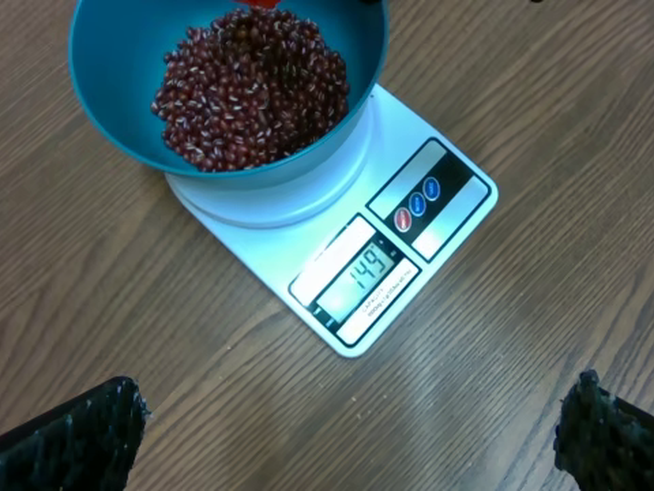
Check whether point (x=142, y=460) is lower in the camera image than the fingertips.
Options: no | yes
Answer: yes
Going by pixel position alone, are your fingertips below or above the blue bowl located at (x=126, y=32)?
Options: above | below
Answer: below
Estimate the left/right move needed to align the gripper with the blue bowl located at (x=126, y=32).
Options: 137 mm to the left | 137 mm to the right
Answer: 137 mm to the left
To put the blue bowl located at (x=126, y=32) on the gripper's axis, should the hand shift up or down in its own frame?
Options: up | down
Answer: up
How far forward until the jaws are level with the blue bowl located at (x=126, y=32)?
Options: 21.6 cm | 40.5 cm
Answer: 21.6 cm
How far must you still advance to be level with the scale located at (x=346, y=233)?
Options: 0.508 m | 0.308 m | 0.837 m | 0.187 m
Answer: 0.187 m
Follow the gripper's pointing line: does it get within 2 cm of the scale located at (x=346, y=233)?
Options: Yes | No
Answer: No
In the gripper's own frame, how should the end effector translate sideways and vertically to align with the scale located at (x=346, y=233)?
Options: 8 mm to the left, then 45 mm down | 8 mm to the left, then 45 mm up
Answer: 8 mm to the left, then 45 mm down
